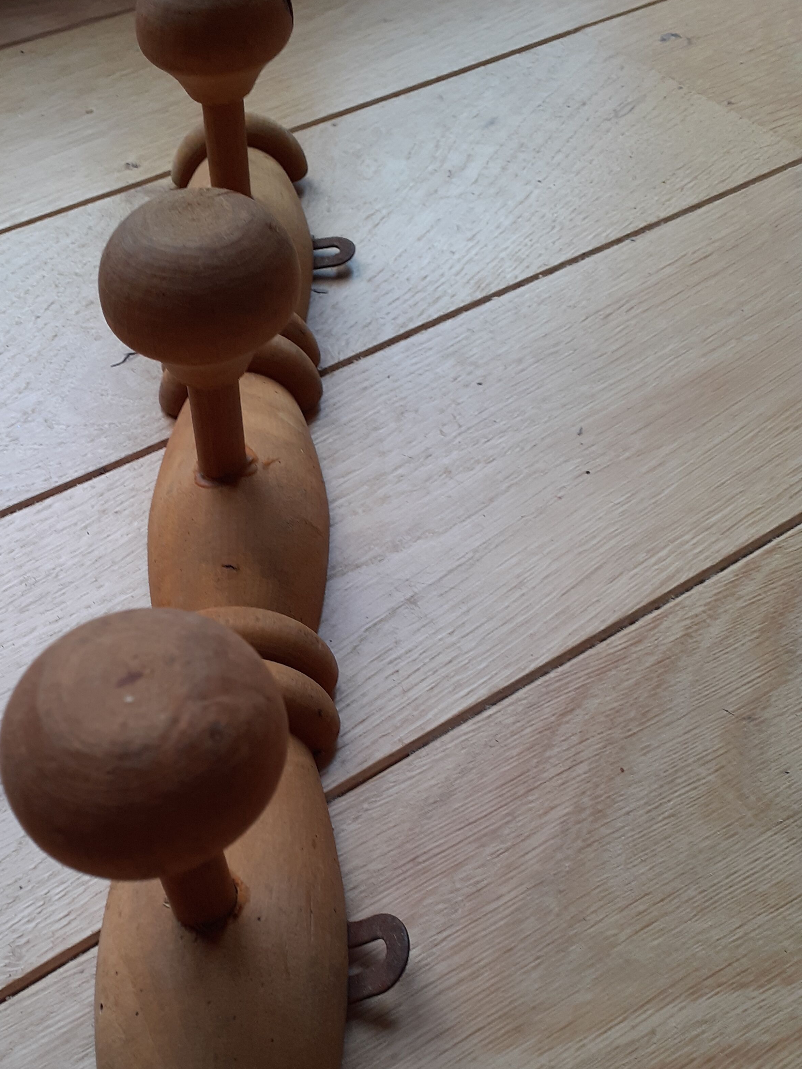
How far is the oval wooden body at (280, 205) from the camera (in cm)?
42.1
